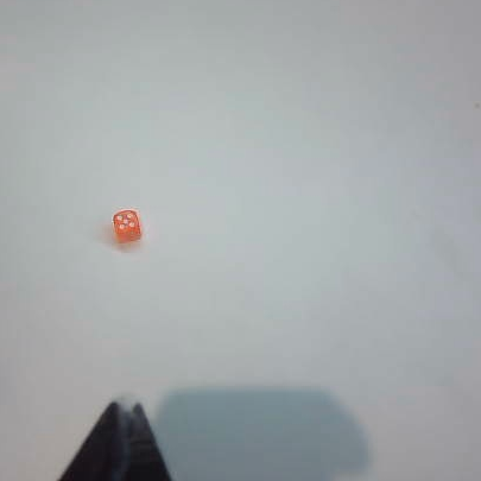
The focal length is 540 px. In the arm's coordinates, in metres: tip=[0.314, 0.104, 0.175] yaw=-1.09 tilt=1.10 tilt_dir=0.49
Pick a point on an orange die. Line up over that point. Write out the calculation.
Orange die: pixel (127, 230)
Spot straight below the gripper: (156, 473)
Gap right in the image ≈ -0.018 m
Gap up in the image ≈ 0.102 m
Image right, in the arm's axes = (cos(yaw), sin(yaw)) = (cos(-1.09), sin(-1.09)) = (0.462, -0.887)
Image up, in the arm's axes = (-sin(yaw), cos(yaw)) = (0.887, 0.462)
Move = gap right * image right + gap up * image up = -0.018 * (0.462, -0.887) + 0.102 * (0.887, 0.462) = (0.082, 0.063) m
New position = tip + move = (0.314, 0.104) + (0.082, 0.063) = (0.396, 0.167) m
Length of the move = sqrt(0.082^2 + 0.063^2) = 0.103 m
Lined up before moving (within 0.02 m)? 0.103 >= 0.02, so no
